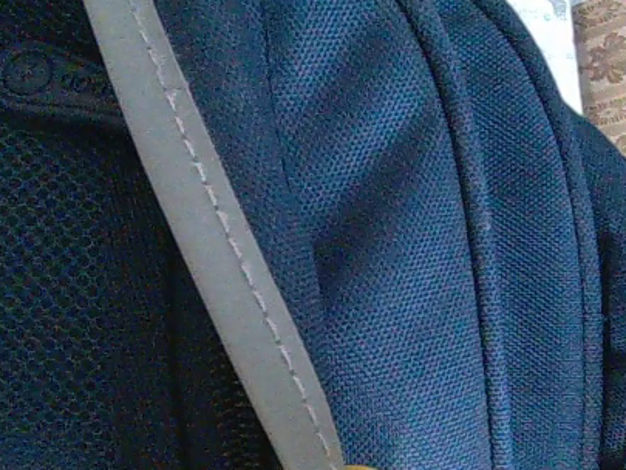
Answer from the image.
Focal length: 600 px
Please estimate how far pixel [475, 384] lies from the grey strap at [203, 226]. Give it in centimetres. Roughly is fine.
6 cm
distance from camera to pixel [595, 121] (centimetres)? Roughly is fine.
85 cm
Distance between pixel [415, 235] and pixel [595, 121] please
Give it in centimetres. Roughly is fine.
85 cm
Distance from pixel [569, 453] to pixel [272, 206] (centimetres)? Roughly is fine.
7 cm
